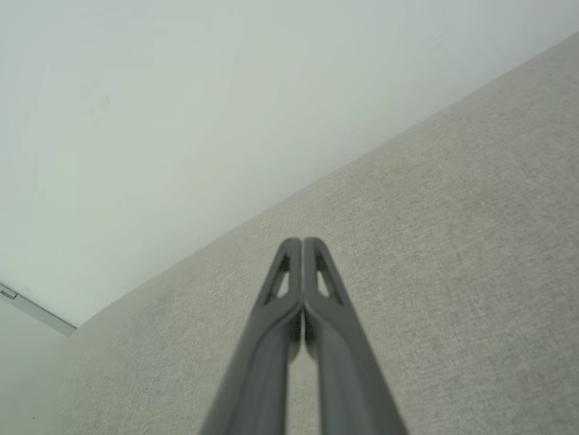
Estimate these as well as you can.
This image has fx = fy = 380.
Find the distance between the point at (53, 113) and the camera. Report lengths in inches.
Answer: 27
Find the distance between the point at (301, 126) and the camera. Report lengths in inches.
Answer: 25
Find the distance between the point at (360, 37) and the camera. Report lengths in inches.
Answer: 22
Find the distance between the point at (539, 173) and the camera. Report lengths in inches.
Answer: 10
